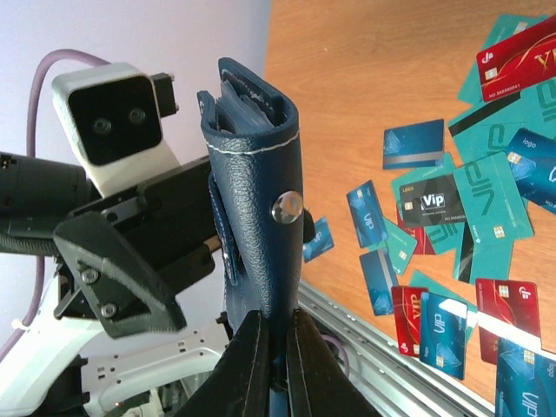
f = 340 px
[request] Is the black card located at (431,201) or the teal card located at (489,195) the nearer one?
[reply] The teal card
